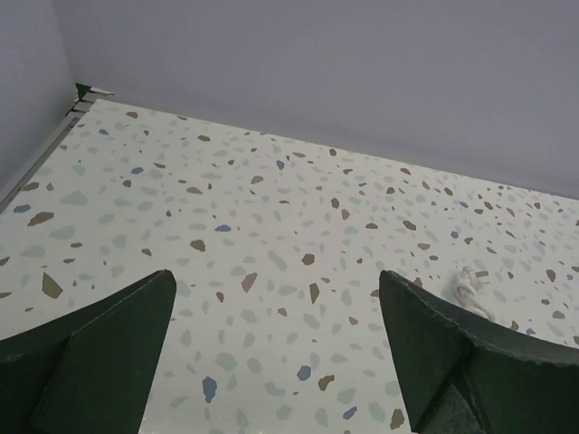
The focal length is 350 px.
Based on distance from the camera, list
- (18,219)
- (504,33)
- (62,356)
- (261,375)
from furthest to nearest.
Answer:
(504,33) > (18,219) > (261,375) > (62,356)

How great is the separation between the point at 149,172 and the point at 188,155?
0.207 ft

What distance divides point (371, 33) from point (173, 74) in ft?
1.002

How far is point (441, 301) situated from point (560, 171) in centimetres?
71.9

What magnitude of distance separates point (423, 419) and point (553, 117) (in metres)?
0.651

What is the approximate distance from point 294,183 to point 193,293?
224mm

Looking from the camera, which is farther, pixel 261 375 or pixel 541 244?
pixel 541 244

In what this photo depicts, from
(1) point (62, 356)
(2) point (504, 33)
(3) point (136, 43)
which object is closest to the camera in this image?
(1) point (62, 356)

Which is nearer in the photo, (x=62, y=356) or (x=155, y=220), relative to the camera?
(x=62, y=356)

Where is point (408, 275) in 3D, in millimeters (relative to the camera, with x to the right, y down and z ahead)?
(143, 70, 446)

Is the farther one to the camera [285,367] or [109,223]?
[109,223]

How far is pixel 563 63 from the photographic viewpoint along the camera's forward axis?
19.94 inches

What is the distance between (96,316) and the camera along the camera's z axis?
93 mm

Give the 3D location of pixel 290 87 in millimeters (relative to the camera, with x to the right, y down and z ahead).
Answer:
(-7, -210, 556)

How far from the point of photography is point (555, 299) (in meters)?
0.475

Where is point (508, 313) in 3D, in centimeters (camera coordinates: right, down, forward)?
(27.0, 11.8, 44.1)

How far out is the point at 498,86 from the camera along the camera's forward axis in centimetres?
53.7

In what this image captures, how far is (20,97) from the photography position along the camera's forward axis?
445 mm

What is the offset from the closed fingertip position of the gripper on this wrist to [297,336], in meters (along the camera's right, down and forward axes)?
(0.010, 0.095, 0.211)

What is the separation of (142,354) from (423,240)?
0.444 m

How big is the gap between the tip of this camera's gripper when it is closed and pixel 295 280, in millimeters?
260

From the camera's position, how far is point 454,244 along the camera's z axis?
503 mm

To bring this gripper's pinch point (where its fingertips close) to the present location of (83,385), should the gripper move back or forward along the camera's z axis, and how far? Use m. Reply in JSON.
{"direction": "back", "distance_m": 0.065}

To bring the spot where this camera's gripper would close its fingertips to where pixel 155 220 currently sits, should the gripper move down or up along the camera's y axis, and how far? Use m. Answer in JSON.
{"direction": "up", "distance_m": 0.024}

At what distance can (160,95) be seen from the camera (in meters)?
0.576

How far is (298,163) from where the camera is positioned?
21.56 inches

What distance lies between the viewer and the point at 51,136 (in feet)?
1.605
